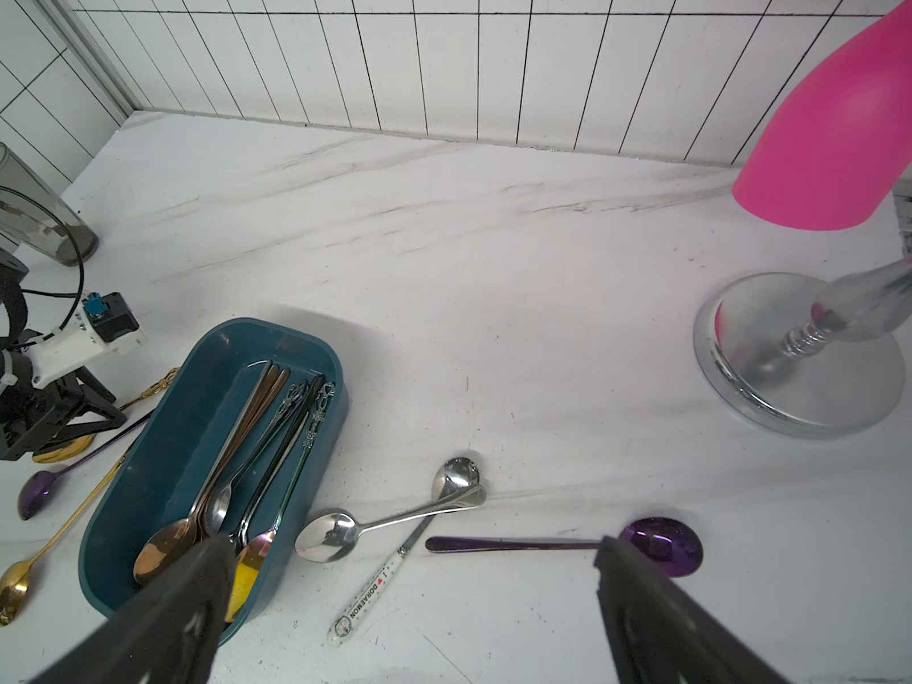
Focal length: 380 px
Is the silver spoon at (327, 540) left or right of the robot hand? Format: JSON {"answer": "left"}
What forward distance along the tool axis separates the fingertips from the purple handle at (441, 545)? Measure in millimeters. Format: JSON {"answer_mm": 158}
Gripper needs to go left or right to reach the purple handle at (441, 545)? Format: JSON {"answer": "right"}
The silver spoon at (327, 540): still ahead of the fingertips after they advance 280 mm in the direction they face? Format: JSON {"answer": false}
